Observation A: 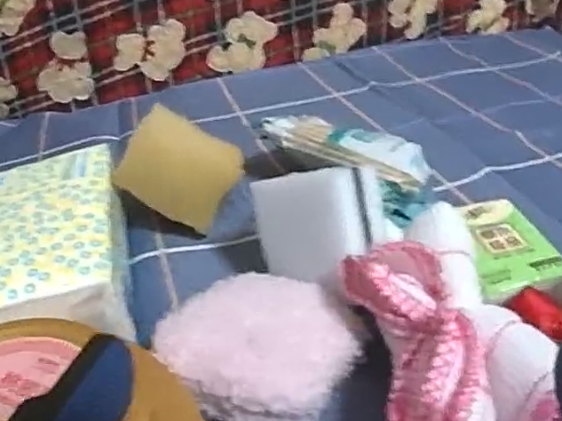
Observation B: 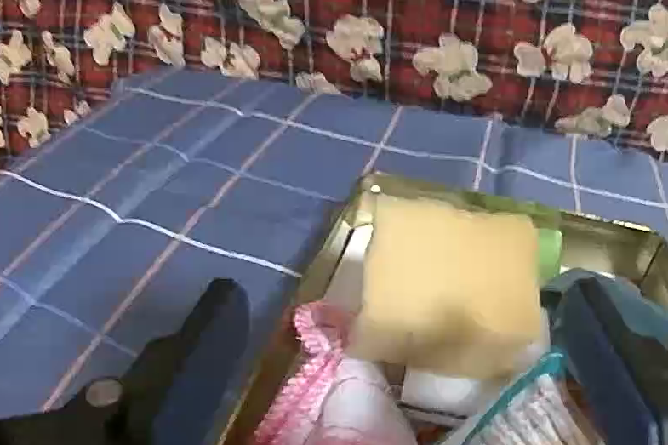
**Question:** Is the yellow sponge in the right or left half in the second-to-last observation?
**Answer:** Left.

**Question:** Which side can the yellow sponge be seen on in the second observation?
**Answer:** Right.

